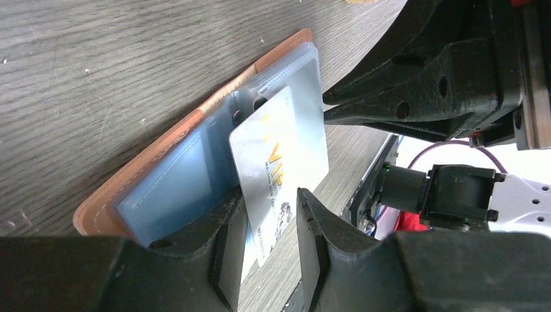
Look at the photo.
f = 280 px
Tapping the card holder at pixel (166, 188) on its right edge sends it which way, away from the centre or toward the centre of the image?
away from the centre
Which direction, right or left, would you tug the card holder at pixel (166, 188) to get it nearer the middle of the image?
right
